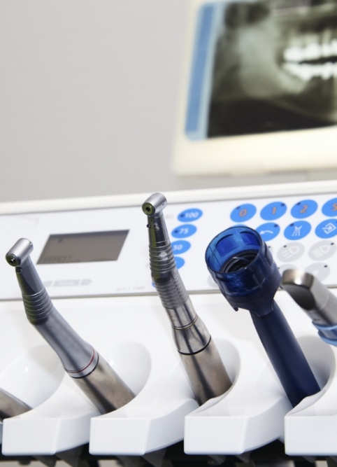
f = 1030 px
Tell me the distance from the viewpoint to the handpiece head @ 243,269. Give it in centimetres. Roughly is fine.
Around 52 centimetres

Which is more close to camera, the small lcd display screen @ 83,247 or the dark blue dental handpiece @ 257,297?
The dark blue dental handpiece

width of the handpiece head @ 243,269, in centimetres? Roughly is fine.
Around 3 centimetres

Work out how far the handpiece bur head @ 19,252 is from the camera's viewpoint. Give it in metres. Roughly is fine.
Around 0.56 metres

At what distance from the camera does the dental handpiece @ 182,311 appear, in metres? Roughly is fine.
Around 0.58 metres

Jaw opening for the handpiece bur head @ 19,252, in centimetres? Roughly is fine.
Around 1 centimetre

